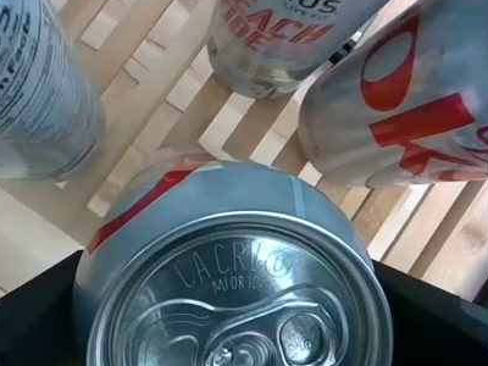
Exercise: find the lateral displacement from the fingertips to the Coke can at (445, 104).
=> right 5.8 cm
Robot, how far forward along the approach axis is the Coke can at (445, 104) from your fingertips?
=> 1.1 cm
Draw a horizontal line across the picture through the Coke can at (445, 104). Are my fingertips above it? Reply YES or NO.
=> NO
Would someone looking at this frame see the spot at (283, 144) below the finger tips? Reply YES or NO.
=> NO
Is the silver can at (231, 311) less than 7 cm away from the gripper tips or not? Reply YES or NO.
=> YES
